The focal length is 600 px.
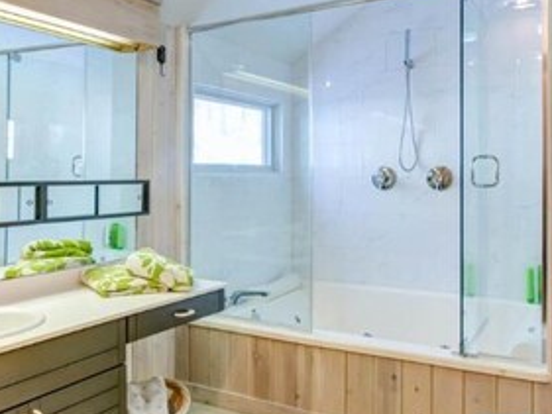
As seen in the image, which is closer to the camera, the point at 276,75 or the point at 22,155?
the point at 22,155

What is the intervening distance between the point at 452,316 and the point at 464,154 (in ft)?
3.24

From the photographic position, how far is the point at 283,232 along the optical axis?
12.6 feet

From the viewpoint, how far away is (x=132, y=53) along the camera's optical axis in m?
2.97

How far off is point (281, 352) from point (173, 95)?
4.86 feet

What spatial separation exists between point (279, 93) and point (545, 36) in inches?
67.1

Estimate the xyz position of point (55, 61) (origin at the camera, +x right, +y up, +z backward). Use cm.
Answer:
(-96, 63, -255)

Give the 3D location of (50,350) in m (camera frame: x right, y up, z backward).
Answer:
(-0.72, -0.46, -1.81)

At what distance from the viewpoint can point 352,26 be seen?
4032mm

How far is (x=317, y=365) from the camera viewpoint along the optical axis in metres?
2.93

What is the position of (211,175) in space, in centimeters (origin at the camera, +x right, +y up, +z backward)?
(-39, 18, -351)

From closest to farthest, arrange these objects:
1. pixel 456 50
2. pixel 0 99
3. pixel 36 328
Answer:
pixel 36 328 → pixel 0 99 → pixel 456 50

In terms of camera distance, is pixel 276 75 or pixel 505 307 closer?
pixel 505 307

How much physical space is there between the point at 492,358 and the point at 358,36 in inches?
88.8

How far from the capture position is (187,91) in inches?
130

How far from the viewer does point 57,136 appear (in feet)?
8.37

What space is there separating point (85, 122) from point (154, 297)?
900 millimetres

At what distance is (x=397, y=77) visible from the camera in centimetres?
391

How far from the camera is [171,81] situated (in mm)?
3232

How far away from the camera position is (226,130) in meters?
3.64

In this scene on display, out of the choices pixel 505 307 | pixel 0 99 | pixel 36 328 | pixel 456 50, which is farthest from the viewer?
pixel 456 50

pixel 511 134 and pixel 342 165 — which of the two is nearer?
pixel 511 134

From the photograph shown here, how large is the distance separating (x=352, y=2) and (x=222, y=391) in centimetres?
209
